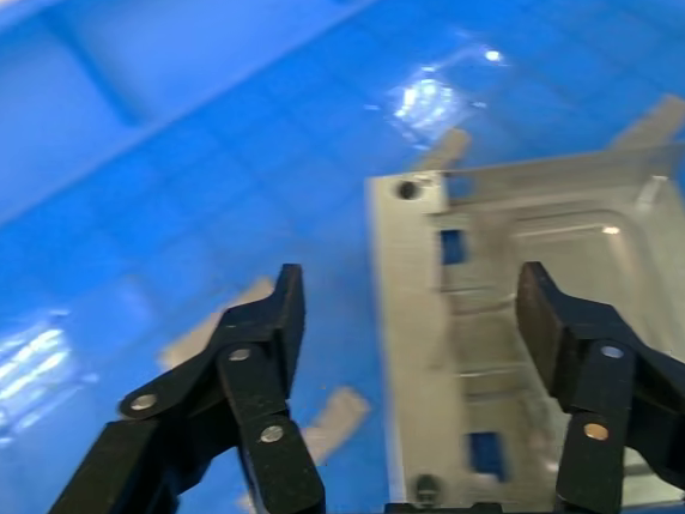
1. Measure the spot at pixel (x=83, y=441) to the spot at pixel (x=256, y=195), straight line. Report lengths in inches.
5.7 in
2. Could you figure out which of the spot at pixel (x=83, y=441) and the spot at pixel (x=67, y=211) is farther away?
the spot at pixel (x=67, y=211)
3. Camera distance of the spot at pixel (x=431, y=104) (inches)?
11.6 in
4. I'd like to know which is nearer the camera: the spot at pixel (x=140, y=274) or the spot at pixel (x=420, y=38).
the spot at pixel (x=140, y=274)
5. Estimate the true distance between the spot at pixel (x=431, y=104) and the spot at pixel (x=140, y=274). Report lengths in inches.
7.2 in
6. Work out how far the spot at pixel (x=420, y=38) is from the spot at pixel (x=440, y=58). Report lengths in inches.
0.8 in
